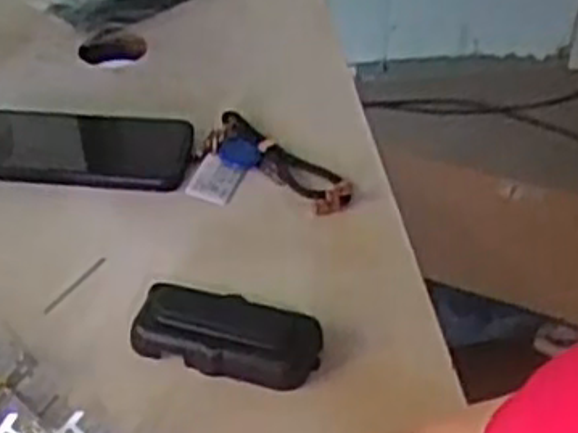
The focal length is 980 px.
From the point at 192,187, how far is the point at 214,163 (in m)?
0.028

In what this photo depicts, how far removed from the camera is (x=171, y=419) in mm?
539

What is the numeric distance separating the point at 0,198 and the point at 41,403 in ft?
0.719

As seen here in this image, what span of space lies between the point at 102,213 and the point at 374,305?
20.6 centimetres

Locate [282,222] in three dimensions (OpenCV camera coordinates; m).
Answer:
(-0.005, 0.005, 0.683)

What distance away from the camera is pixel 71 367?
56.1 cm

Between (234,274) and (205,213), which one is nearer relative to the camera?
(234,274)

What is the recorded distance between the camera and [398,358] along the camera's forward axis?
0.581 m

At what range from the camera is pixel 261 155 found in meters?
0.739

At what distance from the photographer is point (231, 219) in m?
0.686

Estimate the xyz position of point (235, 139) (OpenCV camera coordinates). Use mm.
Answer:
(-41, -57, 743)

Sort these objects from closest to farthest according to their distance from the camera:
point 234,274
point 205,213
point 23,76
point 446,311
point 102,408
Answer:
point 102,408, point 234,274, point 205,213, point 23,76, point 446,311

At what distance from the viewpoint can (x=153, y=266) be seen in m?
0.628

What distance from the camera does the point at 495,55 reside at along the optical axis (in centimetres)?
260.4

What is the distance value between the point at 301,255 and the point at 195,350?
4.84 inches

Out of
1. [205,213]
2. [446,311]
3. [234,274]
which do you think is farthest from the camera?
[446,311]

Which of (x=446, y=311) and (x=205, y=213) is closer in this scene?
(x=205, y=213)

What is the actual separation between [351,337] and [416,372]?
42mm

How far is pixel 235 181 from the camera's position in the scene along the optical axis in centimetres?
71.6

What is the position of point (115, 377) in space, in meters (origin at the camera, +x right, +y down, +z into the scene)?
(-0.100, 0.093, 0.557)

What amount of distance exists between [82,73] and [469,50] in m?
1.847

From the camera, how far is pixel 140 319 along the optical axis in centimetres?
57.8
